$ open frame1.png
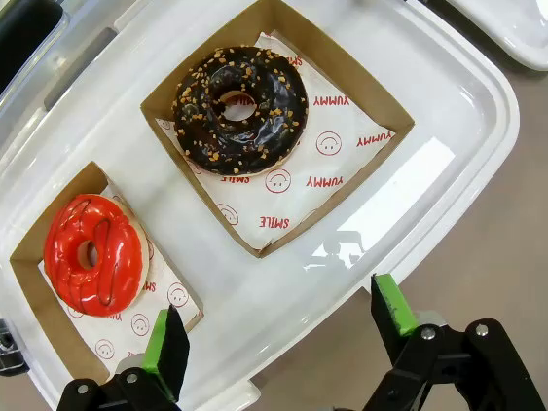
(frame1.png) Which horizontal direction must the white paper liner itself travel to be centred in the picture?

Right.

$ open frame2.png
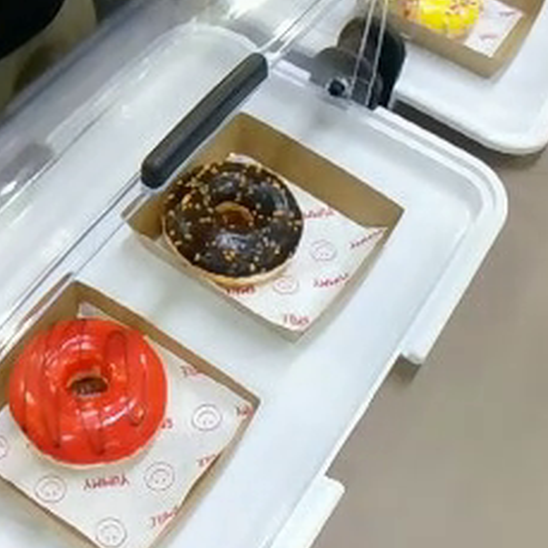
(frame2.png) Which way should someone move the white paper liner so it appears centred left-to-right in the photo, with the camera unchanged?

Right.

